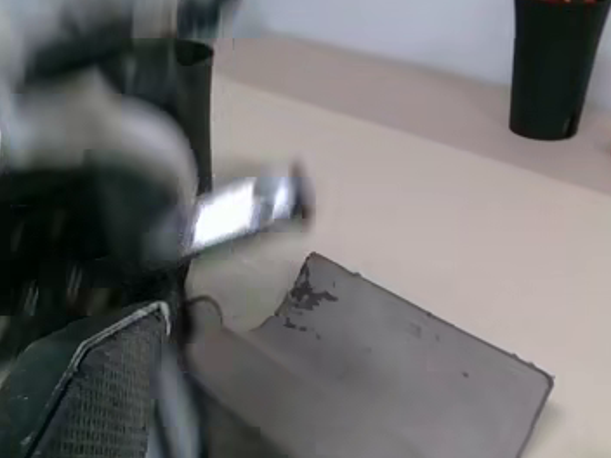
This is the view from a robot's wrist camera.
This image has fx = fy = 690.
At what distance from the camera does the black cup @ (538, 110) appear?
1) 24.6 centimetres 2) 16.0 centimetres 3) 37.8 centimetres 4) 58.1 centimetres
4
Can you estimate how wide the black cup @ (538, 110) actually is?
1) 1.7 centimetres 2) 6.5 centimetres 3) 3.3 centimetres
2
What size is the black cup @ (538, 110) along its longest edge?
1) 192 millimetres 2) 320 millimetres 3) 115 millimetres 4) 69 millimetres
3
